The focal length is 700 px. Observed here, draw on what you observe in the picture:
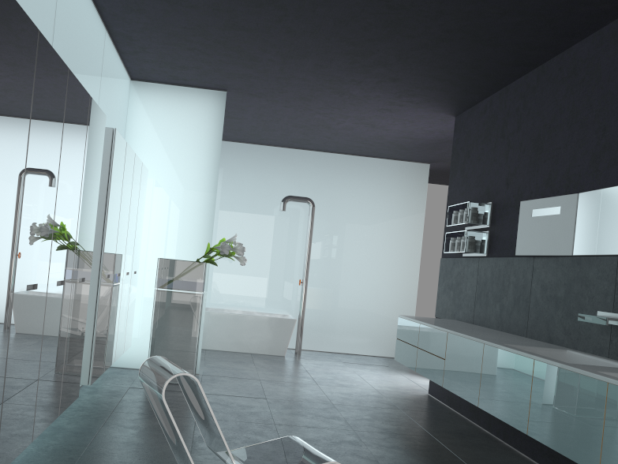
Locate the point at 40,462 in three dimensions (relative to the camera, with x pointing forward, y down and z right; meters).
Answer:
(4.76, 1.61, -1.88)

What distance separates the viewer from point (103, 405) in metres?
6.74

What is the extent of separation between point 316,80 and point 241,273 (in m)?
5.46

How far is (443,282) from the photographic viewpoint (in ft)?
30.6

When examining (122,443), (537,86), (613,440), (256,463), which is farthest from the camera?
(537,86)

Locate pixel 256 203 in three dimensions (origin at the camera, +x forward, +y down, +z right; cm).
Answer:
(1315, -54, -100)

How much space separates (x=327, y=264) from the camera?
13286mm

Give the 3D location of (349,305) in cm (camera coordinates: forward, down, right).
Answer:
(1330, 141, 76)

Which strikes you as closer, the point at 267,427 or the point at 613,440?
the point at 613,440

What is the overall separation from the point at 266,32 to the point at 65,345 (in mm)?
3731

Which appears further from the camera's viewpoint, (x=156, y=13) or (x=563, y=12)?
(x=156, y=13)

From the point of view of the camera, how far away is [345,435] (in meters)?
6.57

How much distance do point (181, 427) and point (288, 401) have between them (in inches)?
78.1

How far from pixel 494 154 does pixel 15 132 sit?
607 cm

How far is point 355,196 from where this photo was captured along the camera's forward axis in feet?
44.0

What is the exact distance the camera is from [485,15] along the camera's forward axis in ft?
19.7

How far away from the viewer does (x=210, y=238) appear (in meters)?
9.22

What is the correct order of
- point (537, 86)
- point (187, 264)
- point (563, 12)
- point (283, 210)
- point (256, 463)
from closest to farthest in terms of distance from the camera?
point (256, 463) < point (563, 12) < point (537, 86) < point (187, 264) < point (283, 210)

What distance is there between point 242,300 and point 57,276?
886 centimetres

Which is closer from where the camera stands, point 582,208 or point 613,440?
point 613,440

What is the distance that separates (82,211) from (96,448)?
6.06 feet

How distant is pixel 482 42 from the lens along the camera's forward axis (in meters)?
6.67

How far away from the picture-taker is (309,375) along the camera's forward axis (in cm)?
1009
